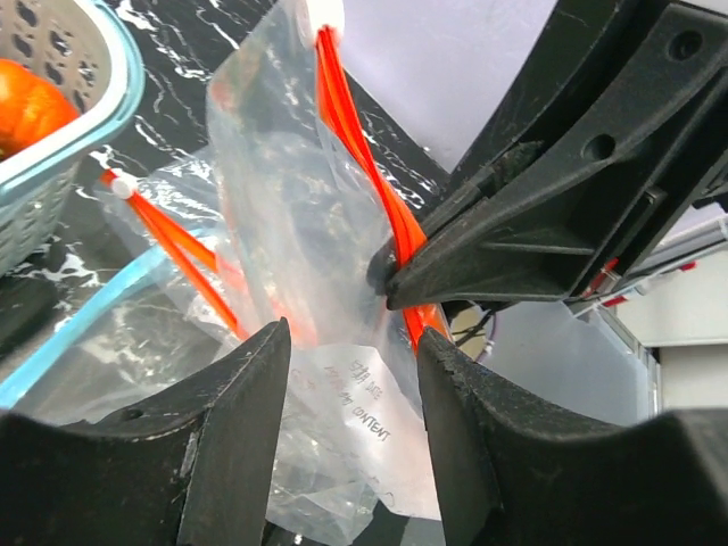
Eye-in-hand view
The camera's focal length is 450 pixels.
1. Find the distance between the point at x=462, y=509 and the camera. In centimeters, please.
8.7
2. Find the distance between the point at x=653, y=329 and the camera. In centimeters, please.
245.7
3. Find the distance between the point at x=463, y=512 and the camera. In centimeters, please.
8.6
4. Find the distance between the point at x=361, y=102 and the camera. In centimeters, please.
65.7
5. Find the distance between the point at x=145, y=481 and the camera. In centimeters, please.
5.3
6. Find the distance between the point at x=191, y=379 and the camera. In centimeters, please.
9.7
